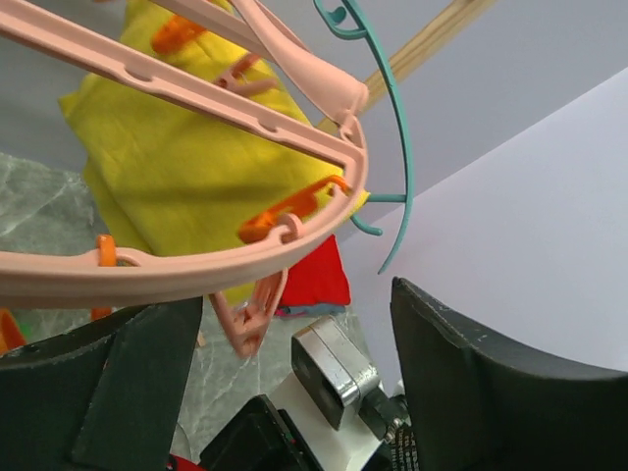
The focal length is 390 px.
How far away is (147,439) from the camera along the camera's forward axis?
98mm

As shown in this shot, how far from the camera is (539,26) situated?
61.7cm

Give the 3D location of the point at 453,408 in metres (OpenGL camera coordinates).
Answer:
(0.032, -0.039, -0.086)

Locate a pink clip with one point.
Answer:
[250,314]

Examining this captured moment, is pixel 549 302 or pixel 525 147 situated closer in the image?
pixel 549 302

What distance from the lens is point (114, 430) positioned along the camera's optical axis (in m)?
0.080

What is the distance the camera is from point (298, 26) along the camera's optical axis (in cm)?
49.5

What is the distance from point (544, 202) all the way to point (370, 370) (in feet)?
2.694

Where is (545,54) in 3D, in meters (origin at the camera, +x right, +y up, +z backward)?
(0.416, 0.329, -0.680)

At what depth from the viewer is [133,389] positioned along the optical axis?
0.089 meters

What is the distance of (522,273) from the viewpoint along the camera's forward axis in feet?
2.719

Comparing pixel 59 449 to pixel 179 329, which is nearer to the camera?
pixel 59 449

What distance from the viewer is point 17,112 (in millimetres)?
483

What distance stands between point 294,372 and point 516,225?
0.805 meters

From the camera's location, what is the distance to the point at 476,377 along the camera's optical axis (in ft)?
0.245

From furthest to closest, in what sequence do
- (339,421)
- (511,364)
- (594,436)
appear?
(339,421) > (511,364) > (594,436)

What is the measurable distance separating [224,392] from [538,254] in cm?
69.1

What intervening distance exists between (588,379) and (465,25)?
0.400 m
